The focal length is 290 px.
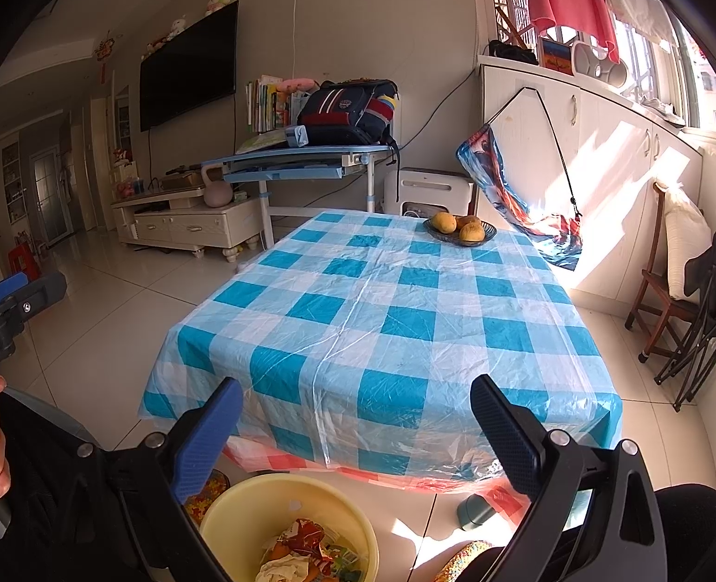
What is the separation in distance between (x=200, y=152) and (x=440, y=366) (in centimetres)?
209.7

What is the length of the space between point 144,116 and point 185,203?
119.5cm

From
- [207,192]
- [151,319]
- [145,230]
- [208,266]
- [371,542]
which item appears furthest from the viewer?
[145,230]

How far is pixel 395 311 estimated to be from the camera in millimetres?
322

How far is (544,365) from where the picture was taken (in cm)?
22.8

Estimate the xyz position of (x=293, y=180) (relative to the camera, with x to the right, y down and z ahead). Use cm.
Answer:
(-36.2, -62.2, 149.3)

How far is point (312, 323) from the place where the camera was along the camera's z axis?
30.0 centimetres

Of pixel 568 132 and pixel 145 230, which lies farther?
pixel 145 230

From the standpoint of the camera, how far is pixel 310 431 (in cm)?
26.8

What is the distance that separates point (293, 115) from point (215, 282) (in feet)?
2.991

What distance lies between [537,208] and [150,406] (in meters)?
1.272

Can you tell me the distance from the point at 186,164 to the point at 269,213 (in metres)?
1.016

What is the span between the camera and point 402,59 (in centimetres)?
100.0

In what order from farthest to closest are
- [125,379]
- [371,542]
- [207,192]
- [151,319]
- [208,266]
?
[208,266] > [207,192] > [151,319] > [125,379] > [371,542]

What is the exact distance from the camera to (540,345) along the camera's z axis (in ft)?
0.833

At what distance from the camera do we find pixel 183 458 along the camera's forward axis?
2.31 inches

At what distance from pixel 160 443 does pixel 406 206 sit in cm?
119.6

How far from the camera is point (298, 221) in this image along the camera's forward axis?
1.622m

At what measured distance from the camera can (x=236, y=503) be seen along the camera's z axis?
27.2 cm

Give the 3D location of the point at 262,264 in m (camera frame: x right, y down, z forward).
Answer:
(-0.150, -0.042, 0.430)

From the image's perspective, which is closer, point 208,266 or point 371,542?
point 371,542

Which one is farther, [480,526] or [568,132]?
[568,132]

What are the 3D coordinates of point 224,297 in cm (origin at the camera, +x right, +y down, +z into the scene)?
(-17.5, 0.8, 34.5)
